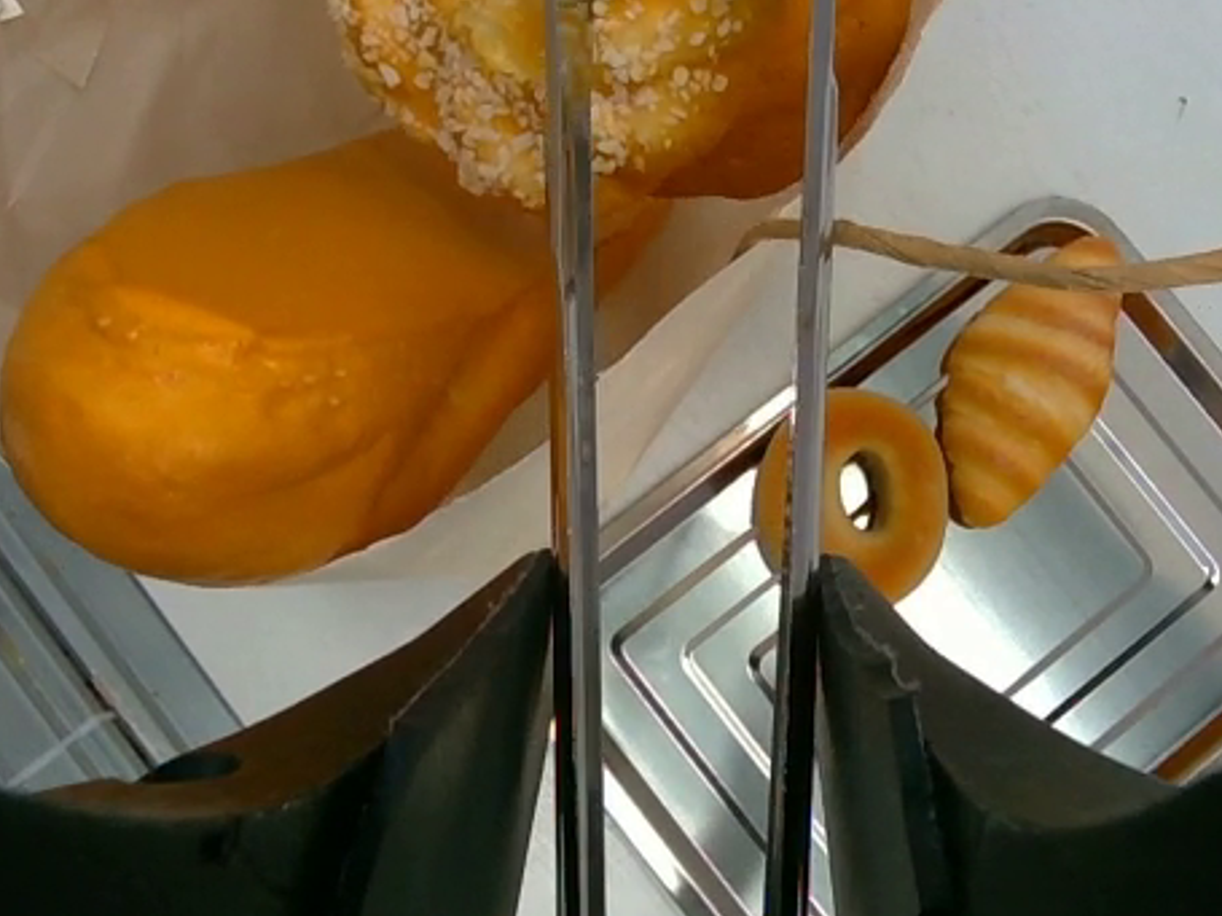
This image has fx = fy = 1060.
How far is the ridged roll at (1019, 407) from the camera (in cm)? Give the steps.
Real size ≈ 6.8 cm
Edges: (938, 400), (1096, 415)
Size in the image = √((1096 - 938)² + (415 - 400)²) = 159 px
Distance from the camera = focal length × real size / size in the image = 1060 × 6.8 / 159 = 45.3 cm
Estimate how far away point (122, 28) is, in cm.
22.1
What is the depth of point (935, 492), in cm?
45.6
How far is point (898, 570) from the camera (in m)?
0.448
